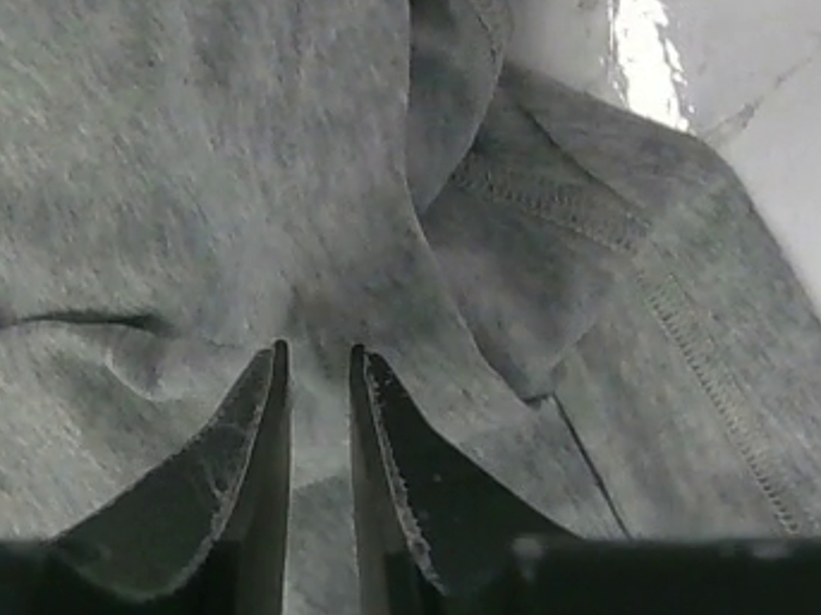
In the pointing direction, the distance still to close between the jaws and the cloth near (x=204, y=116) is 5.3 cm.
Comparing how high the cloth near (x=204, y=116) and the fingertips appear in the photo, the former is higher.
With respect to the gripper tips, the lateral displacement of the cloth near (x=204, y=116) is 2.2 cm left.
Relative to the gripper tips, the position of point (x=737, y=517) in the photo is lower.
